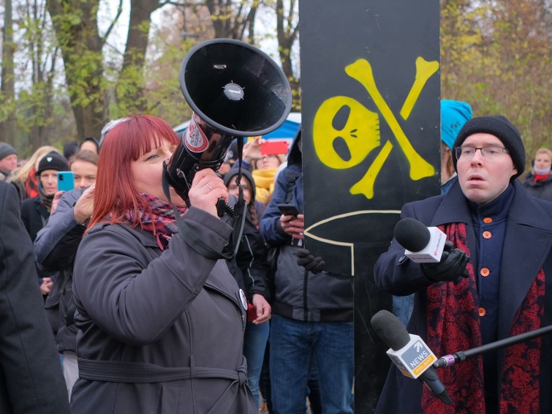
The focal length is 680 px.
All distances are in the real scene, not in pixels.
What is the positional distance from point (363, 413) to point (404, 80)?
61.7 inches

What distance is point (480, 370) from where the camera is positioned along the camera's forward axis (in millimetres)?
2494

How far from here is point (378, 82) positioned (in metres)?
3.15

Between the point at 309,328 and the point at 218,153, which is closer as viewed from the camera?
the point at 218,153

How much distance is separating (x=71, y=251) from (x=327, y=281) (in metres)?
1.40

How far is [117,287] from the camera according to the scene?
1.87m

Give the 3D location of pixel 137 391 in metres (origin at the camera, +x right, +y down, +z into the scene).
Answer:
(-0.40, 0.53, 1.94)

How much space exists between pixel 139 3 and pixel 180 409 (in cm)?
1088

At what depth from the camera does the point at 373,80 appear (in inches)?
124

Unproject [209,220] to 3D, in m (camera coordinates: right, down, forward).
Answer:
(-0.19, 0.04, 1.91)

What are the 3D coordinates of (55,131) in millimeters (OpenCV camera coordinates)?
(-9535, -3279, 29285)

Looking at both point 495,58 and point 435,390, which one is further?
point 495,58

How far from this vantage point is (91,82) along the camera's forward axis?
37.8 ft

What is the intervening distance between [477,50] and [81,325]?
1420 centimetres

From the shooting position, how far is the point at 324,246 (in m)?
3.22

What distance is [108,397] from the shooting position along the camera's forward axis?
195cm

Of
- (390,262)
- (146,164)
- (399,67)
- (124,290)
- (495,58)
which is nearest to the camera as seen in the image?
(124,290)

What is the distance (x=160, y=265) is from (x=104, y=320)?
0.70ft

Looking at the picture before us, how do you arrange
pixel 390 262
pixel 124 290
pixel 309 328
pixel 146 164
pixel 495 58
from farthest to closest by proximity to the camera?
pixel 495 58
pixel 309 328
pixel 390 262
pixel 146 164
pixel 124 290

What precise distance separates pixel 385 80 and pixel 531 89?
12.8 m

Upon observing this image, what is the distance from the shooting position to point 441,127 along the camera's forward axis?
359 cm

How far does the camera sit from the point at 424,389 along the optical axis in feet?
8.39

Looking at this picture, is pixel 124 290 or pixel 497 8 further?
pixel 497 8
